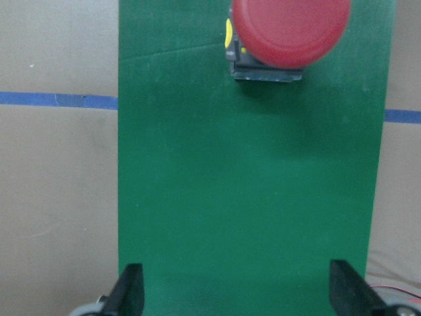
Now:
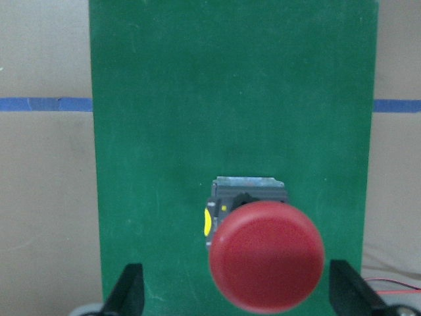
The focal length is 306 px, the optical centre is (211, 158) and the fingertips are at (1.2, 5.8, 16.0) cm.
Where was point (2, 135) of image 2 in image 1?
[29, 128]
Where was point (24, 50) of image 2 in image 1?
[54, 49]
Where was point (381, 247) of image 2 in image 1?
[388, 255]
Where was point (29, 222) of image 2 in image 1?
[50, 211]
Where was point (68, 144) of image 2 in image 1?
[90, 139]
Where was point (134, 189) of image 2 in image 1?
[153, 183]
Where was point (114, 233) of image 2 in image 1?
[132, 224]
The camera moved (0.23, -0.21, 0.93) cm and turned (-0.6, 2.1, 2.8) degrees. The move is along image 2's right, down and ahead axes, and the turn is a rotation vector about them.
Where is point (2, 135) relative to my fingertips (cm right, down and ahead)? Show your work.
In image 1: (29, 128)
Lens distortion: small, but the shift is too small to rely on once the turn is undone
Estimated depth: about 23.2 cm
Right of the camera: about -16.0 cm
Down from the camera: about -1.7 cm
Offset = (right, down, depth) - fingertips = (-16.0, -1.7, 23.2) - (1.2, 5.8, 16.0) = (-17.2, -7.5, 7.2) cm
Between the fingers? no
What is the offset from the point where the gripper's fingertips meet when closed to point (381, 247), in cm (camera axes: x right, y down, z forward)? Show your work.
In image 1: (388, 255)
Lens distortion: small
With the camera's turn undone = (388, 255) rotated by (0.6, -2.1, -2.8) degrees = (377, 241)
Parallax in y = 241 - 247 = -6 px, too small to triangulate
Estimated depth: about 25.0 cm
Right of the camera = (x - centre x) * depth / focal length = (381 - 211) * 25.0 / 306 = 13.9 cm
Down from the camera = (y - centre y) * depth / focal length = (247 - 158) * 25.0 / 306 = 7.3 cm
Offset = (right, down, depth) - fingertips = (13.9, 7.3, 25.0) - (1.2, 5.8, 16.0) = (12.7, 1.5, 9.0) cm
Between the fingers? no
